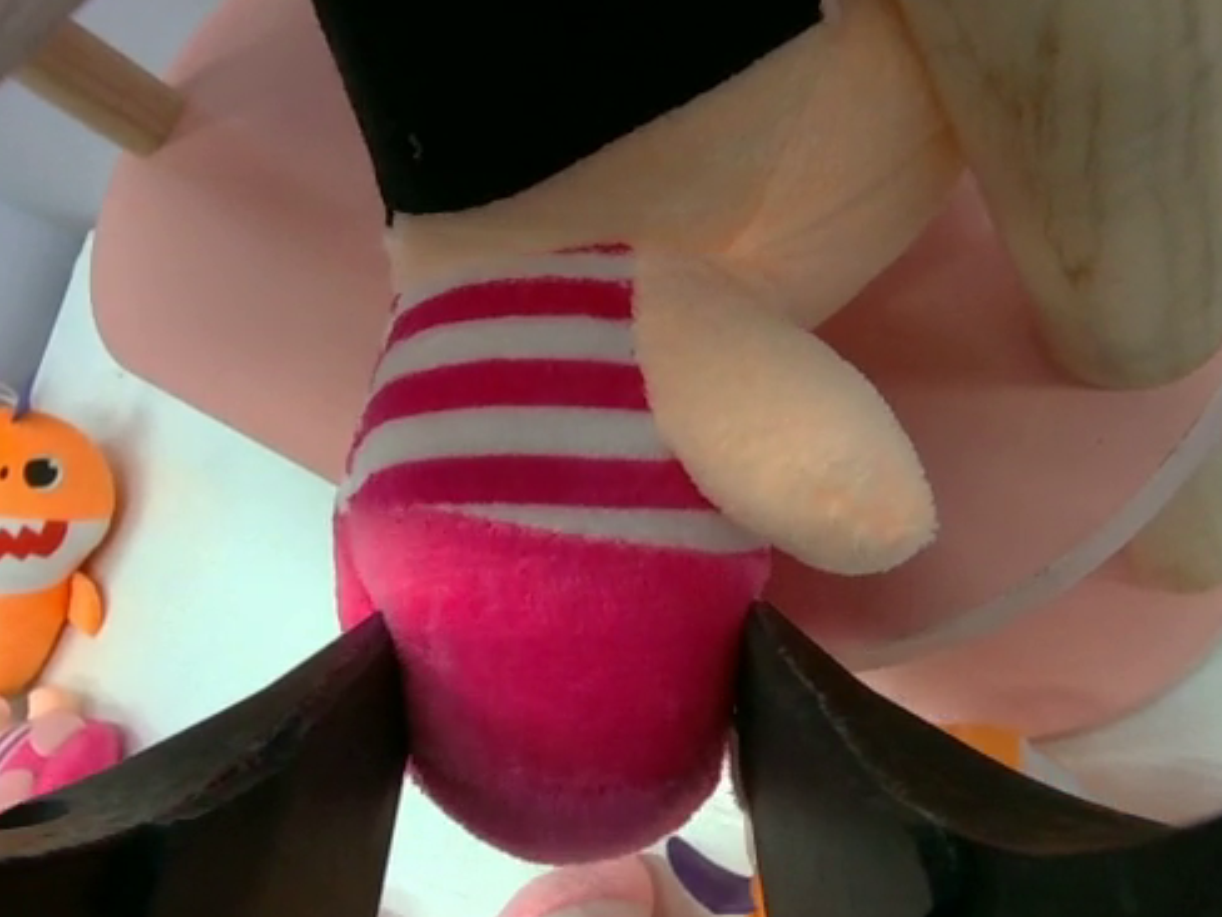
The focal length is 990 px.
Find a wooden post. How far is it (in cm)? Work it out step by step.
Position in the image: (93, 81)
Opposite edges: (82, 121), (125, 57)
Size in pixels = √((125 − 82)² + (121 − 57)²) = 77 px
Physical size ≈ 2.8 cm
Depth = focal length × physical size ÷ size in pixels = 990 × 2.8 ÷ 77 = 36.0 cm
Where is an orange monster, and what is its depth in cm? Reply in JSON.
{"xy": [16, 494], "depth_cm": 60.8}
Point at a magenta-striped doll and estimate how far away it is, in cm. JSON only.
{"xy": [649, 166], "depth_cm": 12.3}
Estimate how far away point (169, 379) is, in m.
0.319
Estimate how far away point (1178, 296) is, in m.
0.135
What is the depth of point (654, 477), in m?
0.122
